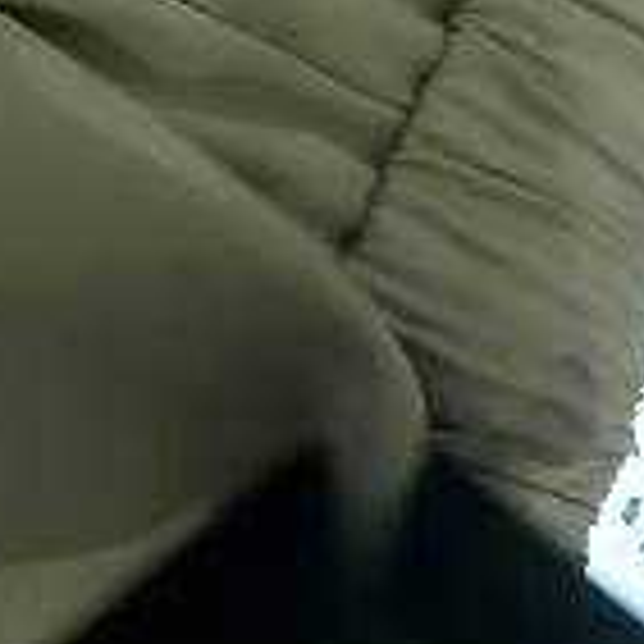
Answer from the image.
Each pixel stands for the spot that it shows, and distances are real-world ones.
point (x=312, y=15) distance from point (x=303, y=34): 3 mm
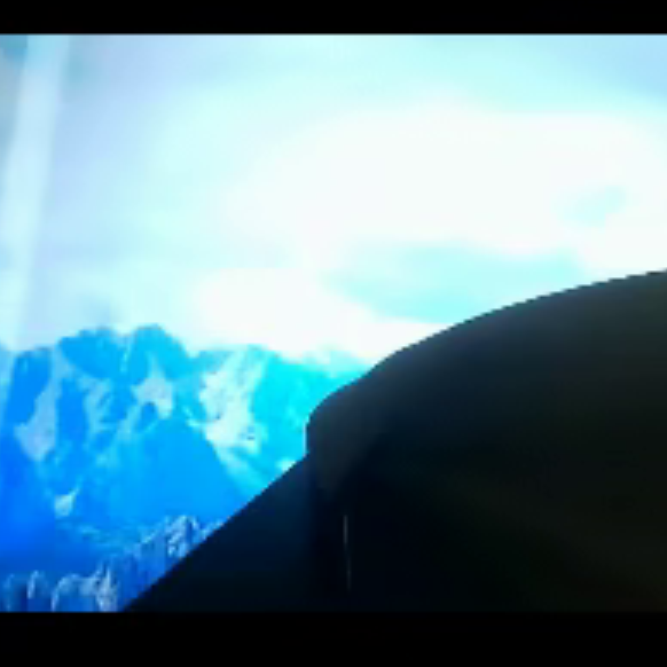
point (x=22, y=527) distance from point (x=641, y=221): 355 mm
